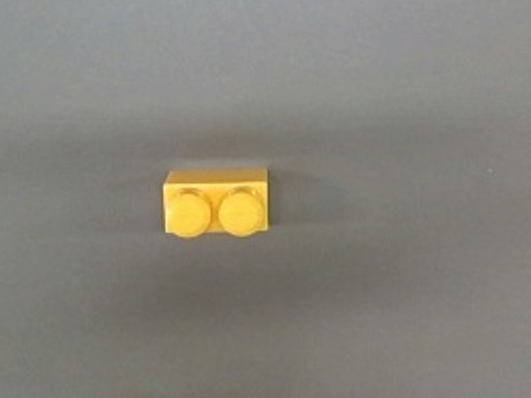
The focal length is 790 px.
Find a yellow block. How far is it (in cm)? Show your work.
Pixel: (223, 201)
Edge pixels: (164, 205), (266, 201)
Apparent size = sqrt((266 - 164)**2 + (205 - 201)**2) = 102 px
Physical size ~ 6.0 cm
Depth = focal length * physical size / apparent size = 790 * 6.0 / 102 = 46.5 cm
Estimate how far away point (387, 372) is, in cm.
55.4
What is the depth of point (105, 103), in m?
0.496
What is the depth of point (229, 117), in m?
0.505
